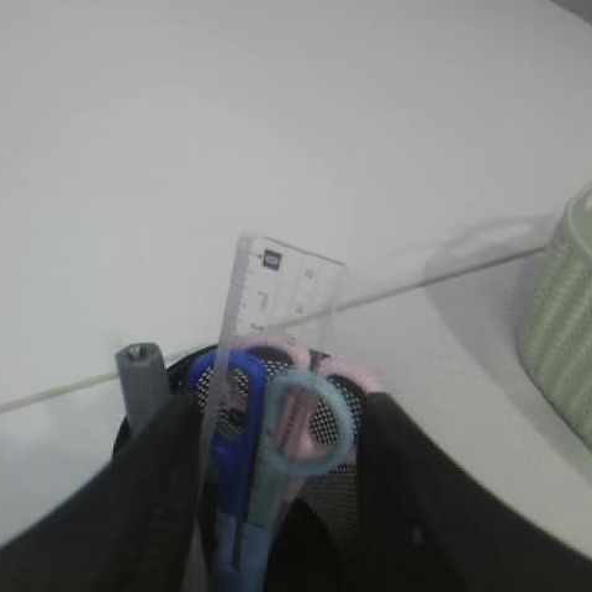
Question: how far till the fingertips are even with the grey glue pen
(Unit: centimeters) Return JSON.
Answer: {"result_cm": 3.0}

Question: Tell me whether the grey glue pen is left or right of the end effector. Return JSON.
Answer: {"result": "left"}

